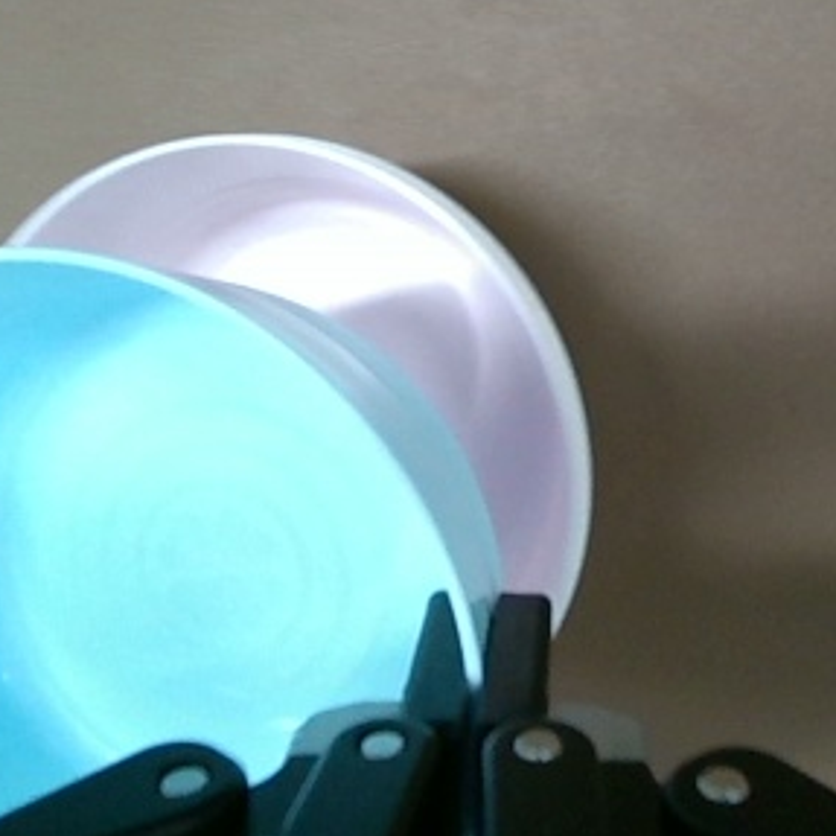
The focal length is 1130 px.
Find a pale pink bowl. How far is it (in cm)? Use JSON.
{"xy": [403, 292], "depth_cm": 24.0}
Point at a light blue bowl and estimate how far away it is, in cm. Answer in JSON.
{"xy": [39, 537], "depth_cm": 18.6}
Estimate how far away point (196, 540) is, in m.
0.183
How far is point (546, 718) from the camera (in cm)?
12.3
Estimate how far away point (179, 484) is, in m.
0.182
